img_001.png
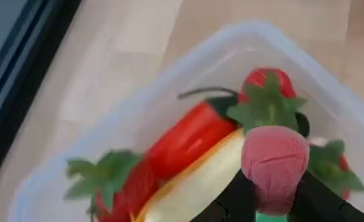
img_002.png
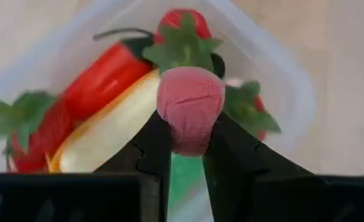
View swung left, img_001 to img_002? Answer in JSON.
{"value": "no"}

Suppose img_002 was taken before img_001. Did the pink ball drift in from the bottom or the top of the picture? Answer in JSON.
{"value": "the top"}

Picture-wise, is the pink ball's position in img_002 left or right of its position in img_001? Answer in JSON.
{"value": "left"}

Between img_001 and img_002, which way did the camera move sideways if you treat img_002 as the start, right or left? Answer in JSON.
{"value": "left"}

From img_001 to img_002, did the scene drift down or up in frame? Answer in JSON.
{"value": "up"}

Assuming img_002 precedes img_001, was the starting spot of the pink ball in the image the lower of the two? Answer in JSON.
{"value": "no"}

